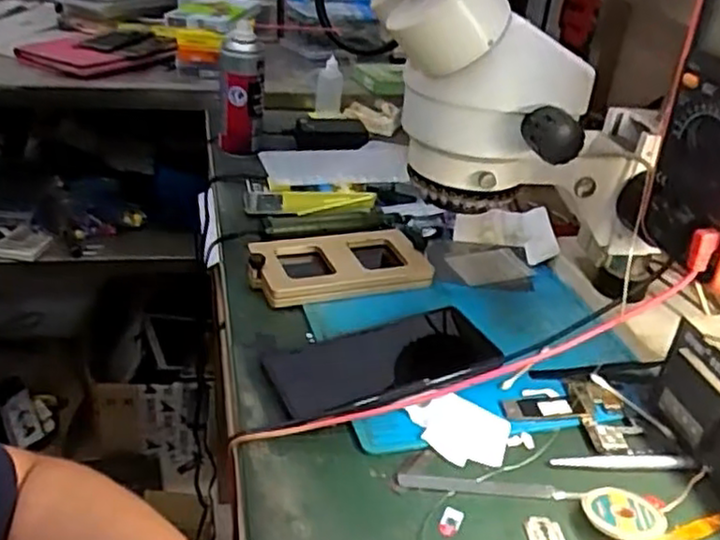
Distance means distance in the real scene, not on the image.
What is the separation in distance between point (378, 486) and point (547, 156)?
23.8 cm

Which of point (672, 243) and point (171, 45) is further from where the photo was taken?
point (171, 45)

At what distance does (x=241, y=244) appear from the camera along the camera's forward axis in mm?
641

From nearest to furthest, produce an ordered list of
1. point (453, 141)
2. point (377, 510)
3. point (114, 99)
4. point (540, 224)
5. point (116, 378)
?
point (377, 510), point (453, 141), point (540, 224), point (114, 99), point (116, 378)

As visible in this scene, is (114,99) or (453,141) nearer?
(453,141)

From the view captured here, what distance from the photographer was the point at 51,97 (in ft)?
3.05

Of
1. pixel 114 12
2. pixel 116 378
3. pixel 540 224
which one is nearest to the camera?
pixel 540 224

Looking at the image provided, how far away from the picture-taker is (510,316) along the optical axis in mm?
651

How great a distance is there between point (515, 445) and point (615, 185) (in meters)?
0.21

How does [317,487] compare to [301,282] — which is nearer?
[317,487]

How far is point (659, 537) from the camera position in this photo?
0.41 metres

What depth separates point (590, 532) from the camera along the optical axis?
1.388 ft

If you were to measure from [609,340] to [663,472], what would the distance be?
0.449 feet

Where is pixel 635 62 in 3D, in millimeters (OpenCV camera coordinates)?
(416, -314, 1070)

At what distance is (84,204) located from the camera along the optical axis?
113.2 cm

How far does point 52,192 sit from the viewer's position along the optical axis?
1.15 metres

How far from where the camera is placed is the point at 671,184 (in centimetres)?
43.5

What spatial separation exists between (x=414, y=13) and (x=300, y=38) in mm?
776

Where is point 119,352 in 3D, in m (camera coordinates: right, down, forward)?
(-0.469, 0.160, 1.347)

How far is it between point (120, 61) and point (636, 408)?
2.743 ft

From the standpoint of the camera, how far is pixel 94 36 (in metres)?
1.16

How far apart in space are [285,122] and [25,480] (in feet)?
2.18

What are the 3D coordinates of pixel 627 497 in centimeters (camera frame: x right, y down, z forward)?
(16.3, 13.9, 43.3)
